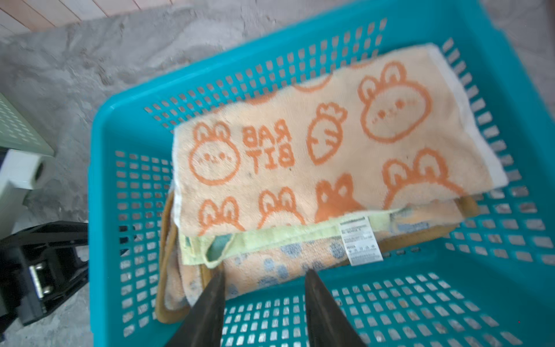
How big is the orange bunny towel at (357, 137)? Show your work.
Actual span: about 24.0 cm
Edge pixels: (174, 174), (473, 115)
Apparent span = sqrt((473 - 174)^2 + (174 - 115)^2) = 305 px
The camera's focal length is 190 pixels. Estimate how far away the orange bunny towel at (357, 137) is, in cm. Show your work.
Depth = focal length * actual span / apparent span = 190 * 24.0 / 305 = 15.0 cm
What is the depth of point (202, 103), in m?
0.203
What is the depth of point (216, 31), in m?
0.317
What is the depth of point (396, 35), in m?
0.173
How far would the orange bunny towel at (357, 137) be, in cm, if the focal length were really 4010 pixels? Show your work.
Depth = focal length * actual span / apparent span = 4010 * 24.0 / 305 = 315.5 cm
